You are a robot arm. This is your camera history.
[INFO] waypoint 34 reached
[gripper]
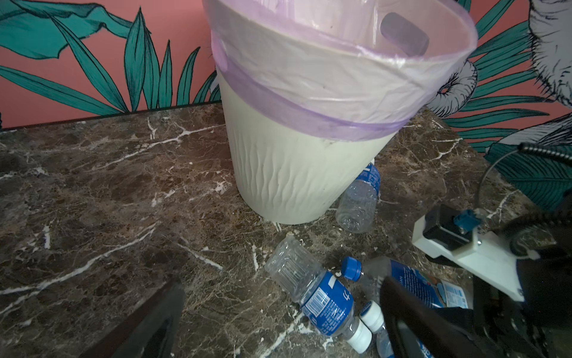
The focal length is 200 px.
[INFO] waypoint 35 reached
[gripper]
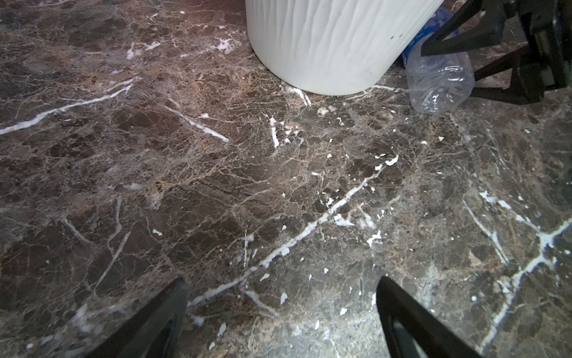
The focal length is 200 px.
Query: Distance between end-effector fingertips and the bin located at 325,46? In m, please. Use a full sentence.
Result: The distance separating the bin located at 325,46 from the fingertips is 0.202 meters.
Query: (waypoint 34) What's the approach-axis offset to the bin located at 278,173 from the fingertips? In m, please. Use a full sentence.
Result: The bin located at 278,173 lies ahead of the gripper tips, along the gripper axis, by 0.159 meters.
